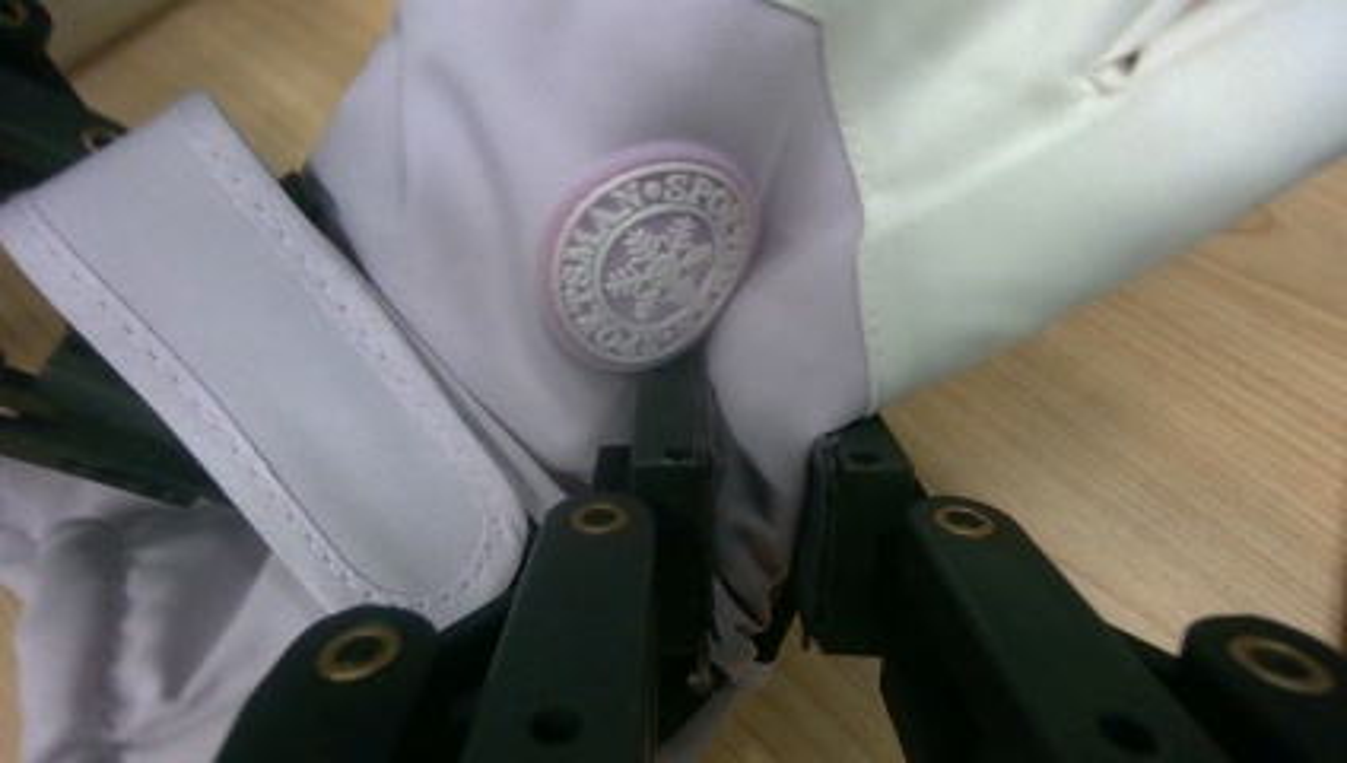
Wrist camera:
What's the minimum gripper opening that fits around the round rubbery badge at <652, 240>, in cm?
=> 2.1 centimeters
